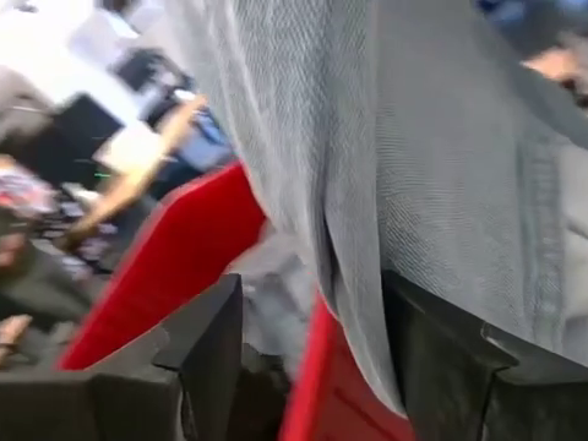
Input: distance gripper fingertips→the cloth seen at (403, 135), in m? Reply in plain English.
Output: The separation between the fingertips and the cloth seen at (403, 135) measures 0.051 m.
